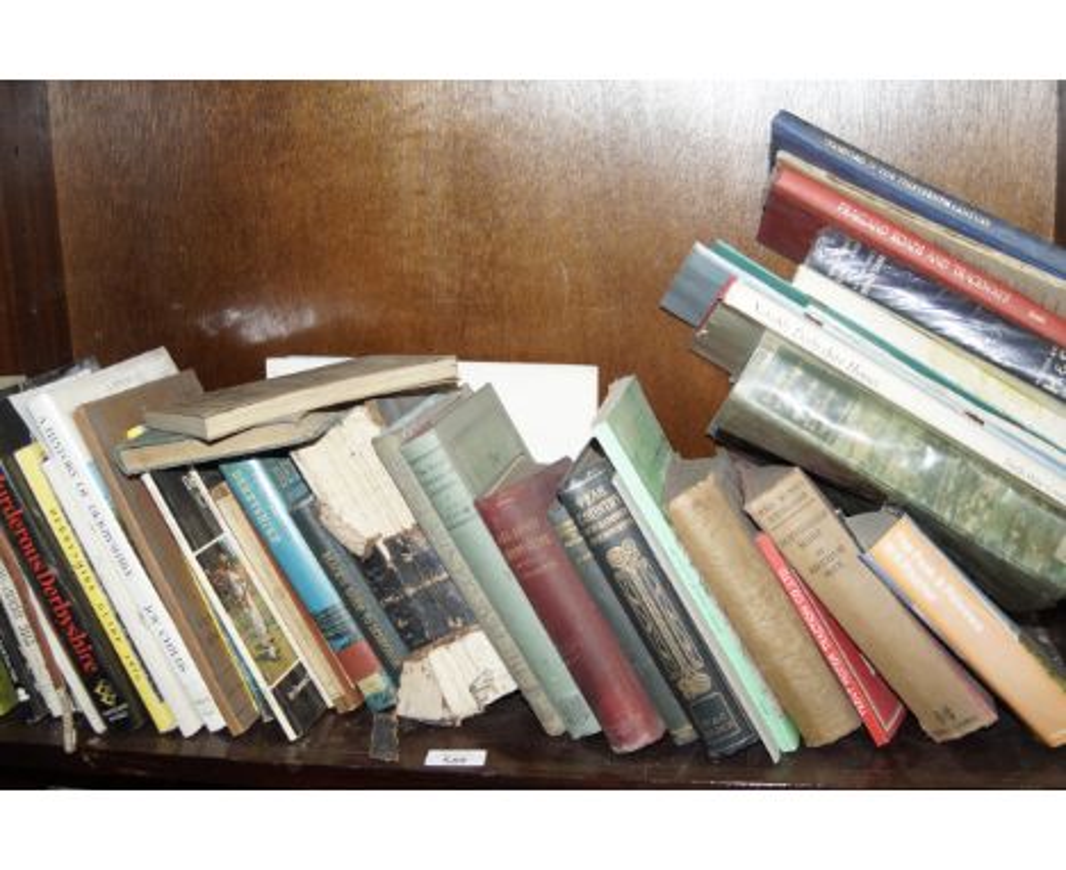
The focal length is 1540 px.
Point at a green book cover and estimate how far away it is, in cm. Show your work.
Location: (648, 490)
Endpoints: (611, 386), (775, 754)
Size in the image = √((775 − 611)² + (754 − 386)²) = 403 px
Actual size ≈ 25.5 cm
Distance = focal length × actual size / size in the image = 1540 × 25.5 / 403 = 97.4 cm
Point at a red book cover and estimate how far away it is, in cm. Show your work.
Location: (568, 606)
Endpoints: (506, 479), (638, 748)
Size in the image = √((638 − 506)² + (748 − 479)²) = 300 px
Actual size ≈ 19.0 cm
Distance = focal length × actual size / size in the image = 1540 × 19.0 / 300 = 97.5 cm
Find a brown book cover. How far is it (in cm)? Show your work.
Location: (162, 545)
Endpoints: (112, 399), (235, 732)
Size in the image = √((235 − 112)² + (732 − 399)²) = 355 px
Actual size ≈ 23.2 cm
Distance = focal length × actual size / size in the image = 1540 × 23.2 / 355 = 100.6 cm
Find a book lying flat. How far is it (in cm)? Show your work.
Location: (299, 395)
Endpoints: (149, 424), (454, 360)
Size in the image = √((454 − 149)² + (424 − 360)²) = 312 px
Actual size ≈ 20.0 cm
Distance = focal length × actual size / size in the image = 1540 × 20.0 / 312 = 98.7 cm
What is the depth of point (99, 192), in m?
1.16
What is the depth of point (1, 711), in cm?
105.3
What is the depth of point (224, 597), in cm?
100.4
